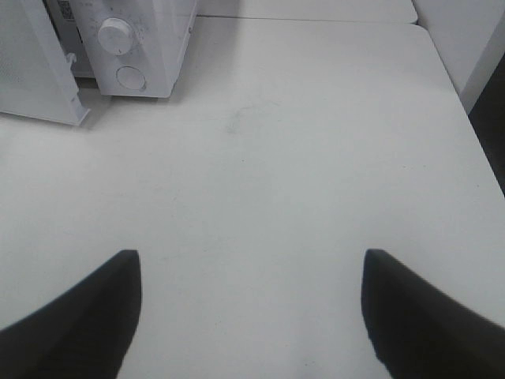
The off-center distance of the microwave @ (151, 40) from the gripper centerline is 10.9 cm left.
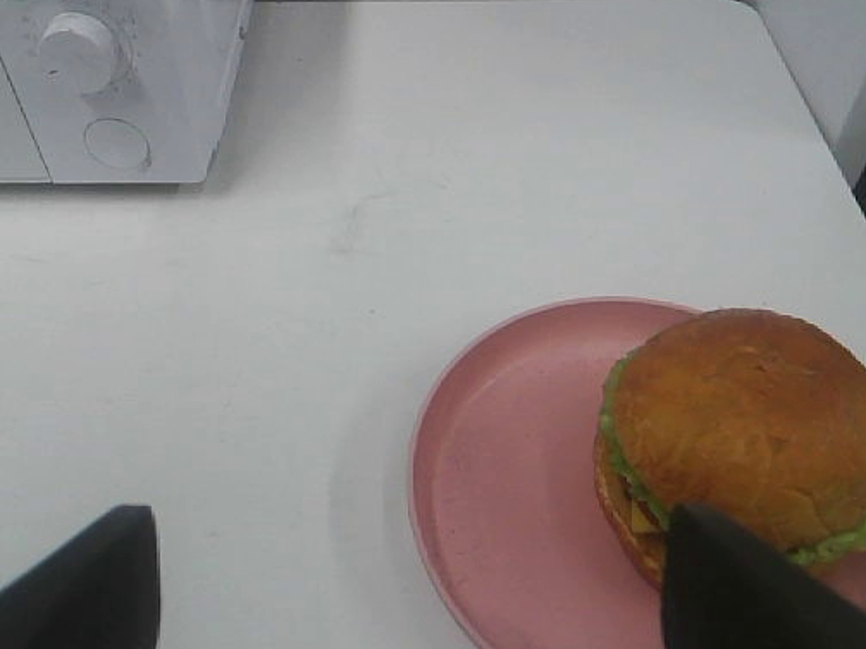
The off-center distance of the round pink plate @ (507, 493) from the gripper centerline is 4.7 cm right.
